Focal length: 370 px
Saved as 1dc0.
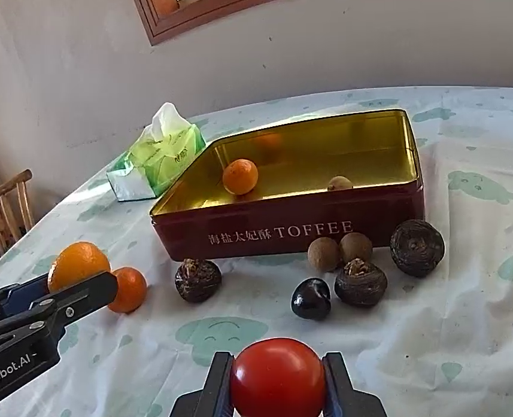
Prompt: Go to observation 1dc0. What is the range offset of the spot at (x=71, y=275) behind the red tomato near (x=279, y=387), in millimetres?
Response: 94 mm

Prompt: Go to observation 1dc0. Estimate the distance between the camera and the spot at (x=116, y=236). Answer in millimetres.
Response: 441 mm

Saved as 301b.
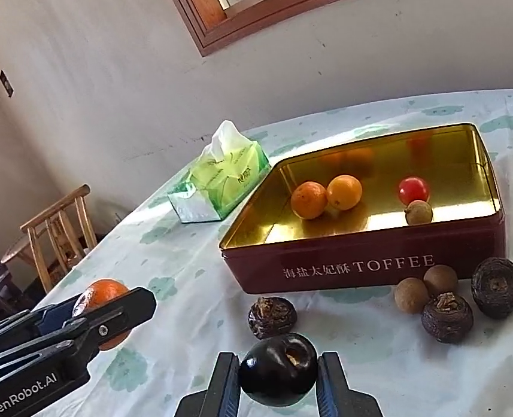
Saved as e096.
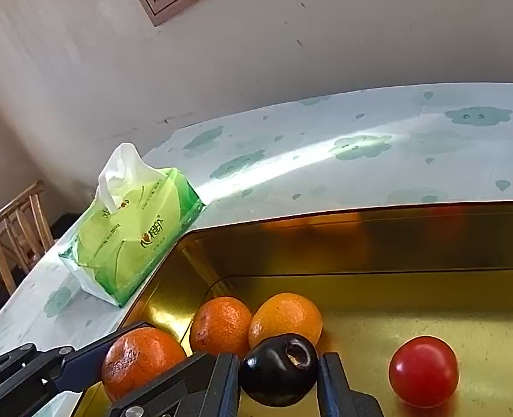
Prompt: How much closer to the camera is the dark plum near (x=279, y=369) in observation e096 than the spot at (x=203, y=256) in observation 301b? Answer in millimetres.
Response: 330 mm

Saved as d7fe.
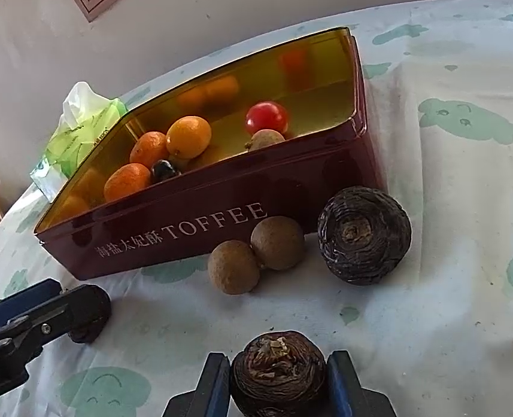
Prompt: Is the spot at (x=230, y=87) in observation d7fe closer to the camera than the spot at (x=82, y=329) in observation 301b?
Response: no

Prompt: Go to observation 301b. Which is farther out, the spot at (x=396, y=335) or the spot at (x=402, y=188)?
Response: the spot at (x=402, y=188)

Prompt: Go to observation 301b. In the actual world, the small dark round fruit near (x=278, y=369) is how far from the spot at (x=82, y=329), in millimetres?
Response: 101 mm

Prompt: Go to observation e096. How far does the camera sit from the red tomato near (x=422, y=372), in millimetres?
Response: 125 mm

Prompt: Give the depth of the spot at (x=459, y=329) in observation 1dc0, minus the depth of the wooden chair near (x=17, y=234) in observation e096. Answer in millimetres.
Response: -956 mm

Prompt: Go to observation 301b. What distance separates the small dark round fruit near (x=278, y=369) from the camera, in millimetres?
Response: 104 mm

